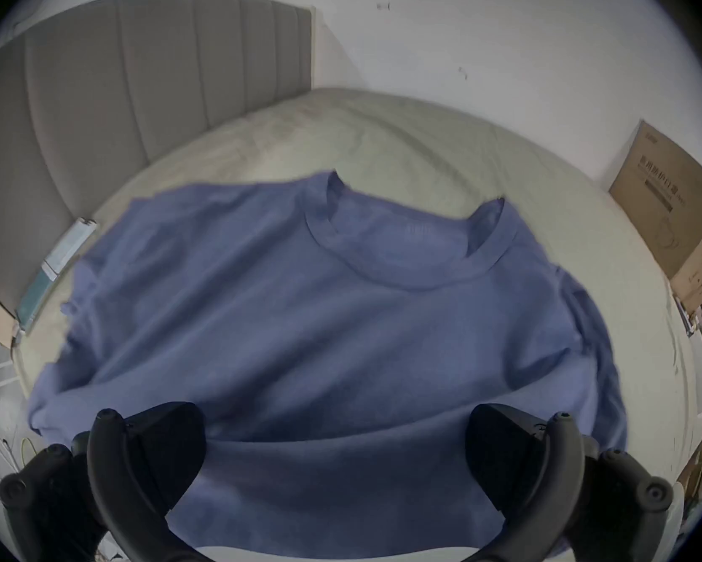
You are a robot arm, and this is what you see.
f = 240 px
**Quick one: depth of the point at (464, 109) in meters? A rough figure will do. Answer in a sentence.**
It's 0.73 m away.

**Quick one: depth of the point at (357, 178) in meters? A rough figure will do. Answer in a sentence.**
It's 0.24 m away.

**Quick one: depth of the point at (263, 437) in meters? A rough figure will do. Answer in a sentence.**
It's 0.11 m away.

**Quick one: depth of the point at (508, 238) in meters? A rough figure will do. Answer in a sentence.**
It's 0.20 m away.

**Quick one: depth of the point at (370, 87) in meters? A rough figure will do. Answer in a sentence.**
It's 0.76 m away.

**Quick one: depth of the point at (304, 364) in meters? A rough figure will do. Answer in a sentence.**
It's 0.13 m away.

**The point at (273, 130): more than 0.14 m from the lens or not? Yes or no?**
yes

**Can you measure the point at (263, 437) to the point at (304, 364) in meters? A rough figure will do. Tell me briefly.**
roughly 0.05 m

